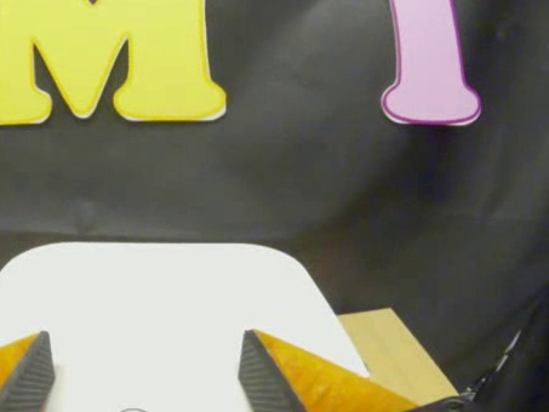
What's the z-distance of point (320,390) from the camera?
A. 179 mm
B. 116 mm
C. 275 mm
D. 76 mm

B

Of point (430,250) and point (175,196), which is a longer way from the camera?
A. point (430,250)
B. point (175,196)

A

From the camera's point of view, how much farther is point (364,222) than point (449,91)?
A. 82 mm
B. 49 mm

A

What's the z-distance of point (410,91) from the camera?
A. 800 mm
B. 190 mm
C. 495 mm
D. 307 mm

C

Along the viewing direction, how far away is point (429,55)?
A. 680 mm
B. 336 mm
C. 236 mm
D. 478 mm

D

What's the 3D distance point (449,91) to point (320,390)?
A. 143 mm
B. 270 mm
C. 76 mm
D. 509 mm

D

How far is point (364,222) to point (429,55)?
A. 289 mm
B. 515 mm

A

